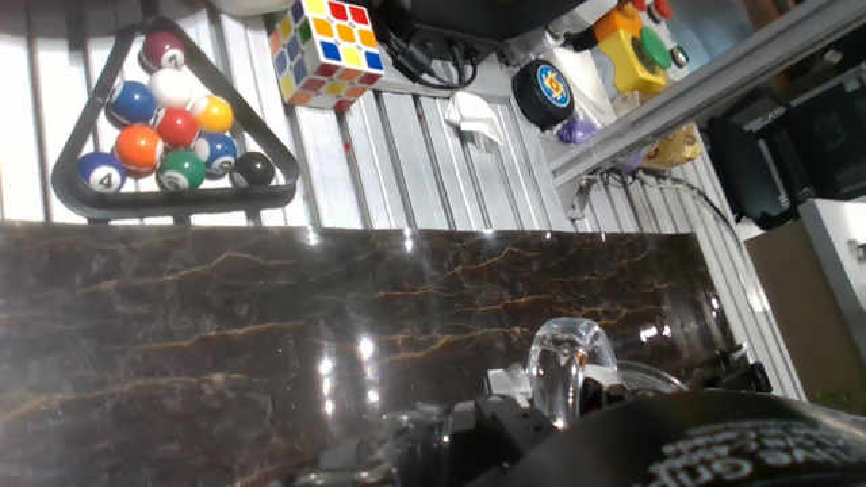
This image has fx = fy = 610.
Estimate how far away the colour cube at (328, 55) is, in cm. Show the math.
Real size ≈ 7.9 cm
Edges: (272, 55), (379, 55)
Apparent size = 379 - 272 = 107 px
Depth = focal length * real size / apparent size = 610 * 7.9 / 107 = 45.0 cm
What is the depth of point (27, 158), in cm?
32.1
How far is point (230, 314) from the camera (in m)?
0.36
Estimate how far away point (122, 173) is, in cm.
33.0
